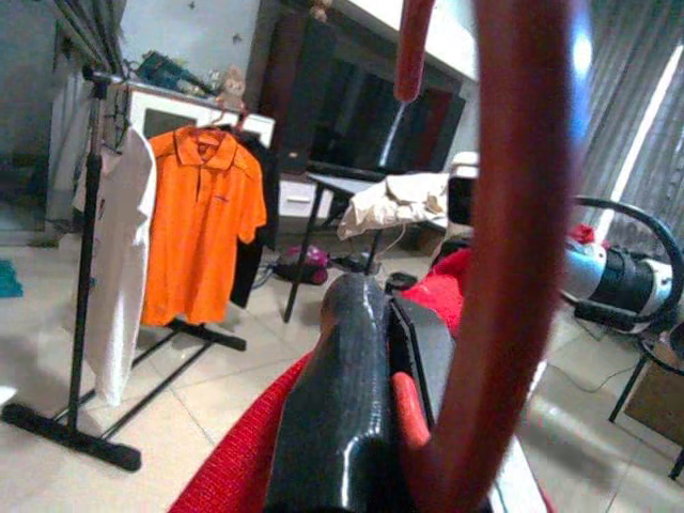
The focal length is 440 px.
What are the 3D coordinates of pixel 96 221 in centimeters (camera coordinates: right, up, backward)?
(-56.5, 8.0, -99.1)

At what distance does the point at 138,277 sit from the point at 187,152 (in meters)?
0.51

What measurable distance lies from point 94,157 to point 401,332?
100.3 centimetres

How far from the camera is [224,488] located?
7.6 cm

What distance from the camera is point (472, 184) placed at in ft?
0.92

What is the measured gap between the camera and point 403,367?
0.229 ft

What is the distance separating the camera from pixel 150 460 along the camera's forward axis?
1052mm

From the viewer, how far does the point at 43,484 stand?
0.93m

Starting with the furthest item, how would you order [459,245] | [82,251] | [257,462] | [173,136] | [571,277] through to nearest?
[173,136] → [82,251] → [571,277] → [459,245] → [257,462]

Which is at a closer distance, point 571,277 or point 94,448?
point 571,277

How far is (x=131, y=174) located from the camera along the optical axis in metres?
0.93

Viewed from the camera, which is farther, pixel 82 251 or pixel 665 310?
pixel 82 251

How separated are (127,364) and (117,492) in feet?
0.90

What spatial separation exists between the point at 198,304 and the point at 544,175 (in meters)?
1.48

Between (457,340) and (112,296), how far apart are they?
1072mm

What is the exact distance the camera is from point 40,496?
91.0cm

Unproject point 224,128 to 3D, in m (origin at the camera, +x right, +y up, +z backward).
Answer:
(-0.376, 0.407, -1.378)

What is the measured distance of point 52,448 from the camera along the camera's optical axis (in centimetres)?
101.1

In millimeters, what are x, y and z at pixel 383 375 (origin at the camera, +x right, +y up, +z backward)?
(6, -18, -64)

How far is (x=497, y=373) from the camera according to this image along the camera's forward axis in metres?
0.05

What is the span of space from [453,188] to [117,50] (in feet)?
6.32

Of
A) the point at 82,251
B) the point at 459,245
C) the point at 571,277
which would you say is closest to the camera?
the point at 459,245
